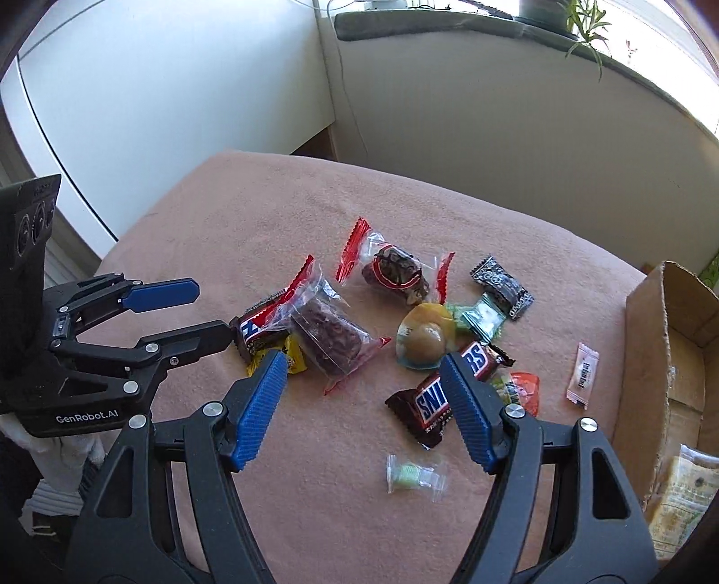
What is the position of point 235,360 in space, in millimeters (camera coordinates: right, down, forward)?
(-94, 58, 187)

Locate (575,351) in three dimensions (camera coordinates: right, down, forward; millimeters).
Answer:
(159, 51, 156)

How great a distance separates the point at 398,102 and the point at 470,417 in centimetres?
67.3

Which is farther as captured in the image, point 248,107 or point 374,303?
point 248,107

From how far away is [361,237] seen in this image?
0.663 feet

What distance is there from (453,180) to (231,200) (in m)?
0.56

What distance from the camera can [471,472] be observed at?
128 millimetres

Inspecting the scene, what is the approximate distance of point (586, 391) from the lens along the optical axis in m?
0.14

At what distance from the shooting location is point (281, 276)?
0.744 feet

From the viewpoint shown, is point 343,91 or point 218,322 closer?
point 218,322

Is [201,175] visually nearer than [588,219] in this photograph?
Yes

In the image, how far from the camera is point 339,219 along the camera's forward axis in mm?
256

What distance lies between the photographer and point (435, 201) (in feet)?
0.84

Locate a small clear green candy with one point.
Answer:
(411,476)

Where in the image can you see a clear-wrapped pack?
(682, 498)

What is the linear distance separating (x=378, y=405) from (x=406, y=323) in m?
0.06

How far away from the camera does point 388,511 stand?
121 millimetres

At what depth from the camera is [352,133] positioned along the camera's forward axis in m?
0.69

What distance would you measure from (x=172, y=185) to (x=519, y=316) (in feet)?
1.72

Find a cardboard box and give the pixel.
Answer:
(664, 341)

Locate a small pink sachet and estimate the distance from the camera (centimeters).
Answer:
[583,372], 14.3 centimeters

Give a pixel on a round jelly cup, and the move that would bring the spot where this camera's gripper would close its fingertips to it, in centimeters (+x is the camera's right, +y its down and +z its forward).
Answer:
(424, 338), offset (3.8, -0.2, 3.7)
